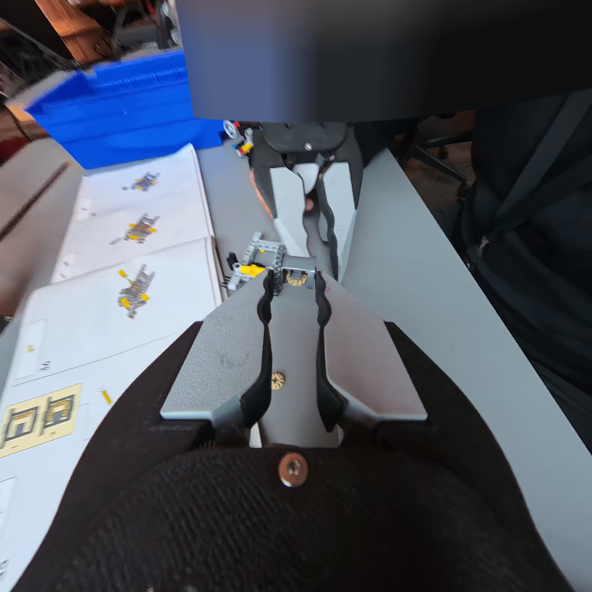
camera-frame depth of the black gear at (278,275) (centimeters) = 14.2
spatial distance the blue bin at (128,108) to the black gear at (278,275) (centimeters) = 45.2
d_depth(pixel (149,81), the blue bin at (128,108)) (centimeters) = 12.8
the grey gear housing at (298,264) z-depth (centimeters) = 14.1
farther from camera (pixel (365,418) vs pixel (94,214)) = pixel (94,214)
